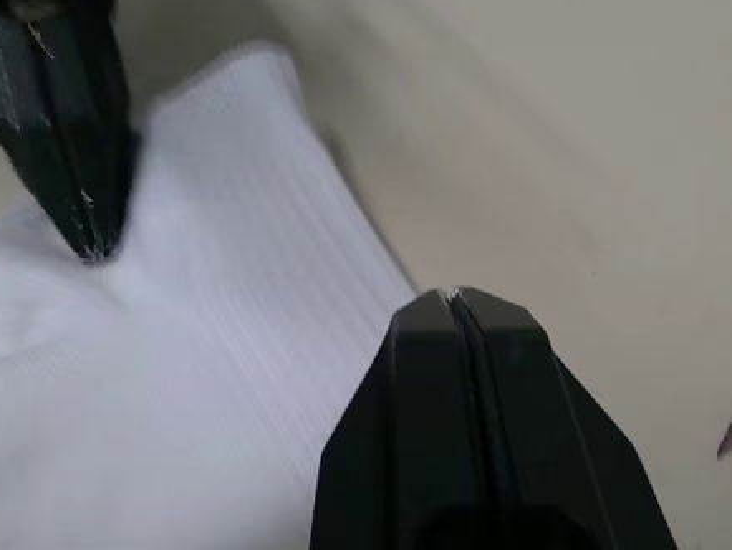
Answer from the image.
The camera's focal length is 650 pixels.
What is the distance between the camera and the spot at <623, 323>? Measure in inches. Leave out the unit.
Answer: 4.9
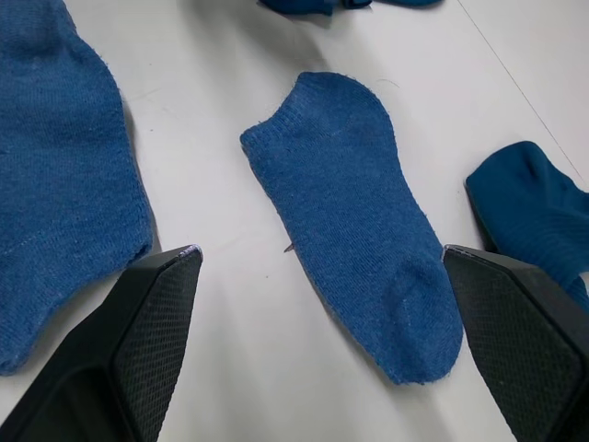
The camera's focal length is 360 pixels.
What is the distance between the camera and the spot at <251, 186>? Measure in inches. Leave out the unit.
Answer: 7.4
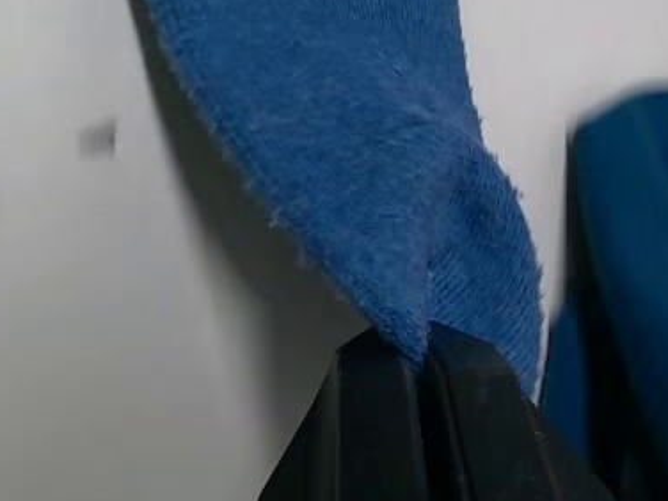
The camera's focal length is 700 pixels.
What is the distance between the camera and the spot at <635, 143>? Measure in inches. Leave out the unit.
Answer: 7.3
